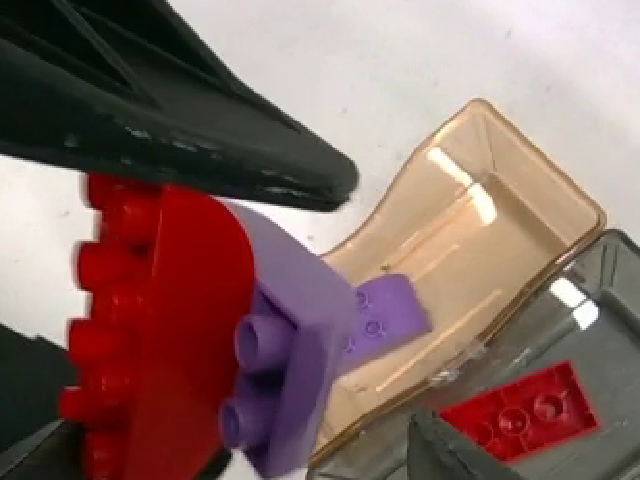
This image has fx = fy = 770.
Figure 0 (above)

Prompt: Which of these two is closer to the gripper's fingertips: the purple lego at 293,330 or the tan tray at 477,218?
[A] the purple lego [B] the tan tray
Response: A

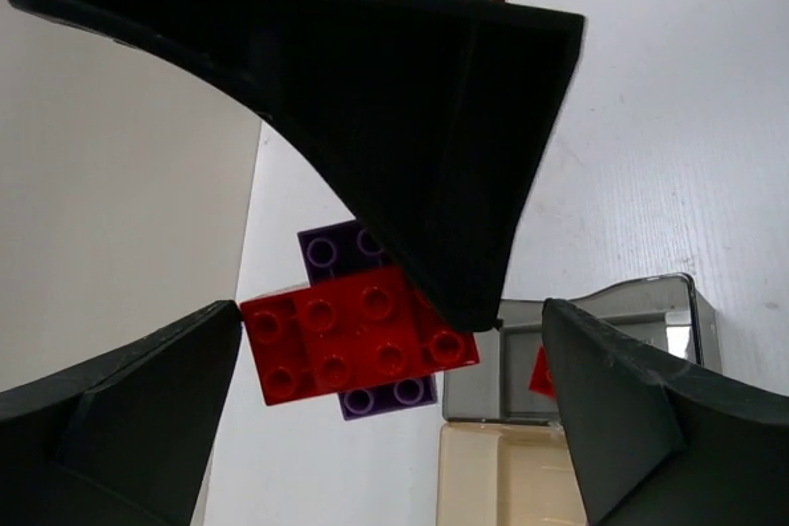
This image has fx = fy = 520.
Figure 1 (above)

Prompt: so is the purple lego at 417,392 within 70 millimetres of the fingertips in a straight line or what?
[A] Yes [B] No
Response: A

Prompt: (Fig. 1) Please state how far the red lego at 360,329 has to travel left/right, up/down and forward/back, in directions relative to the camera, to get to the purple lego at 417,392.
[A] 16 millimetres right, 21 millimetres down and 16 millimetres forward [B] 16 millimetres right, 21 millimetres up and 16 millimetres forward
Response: A

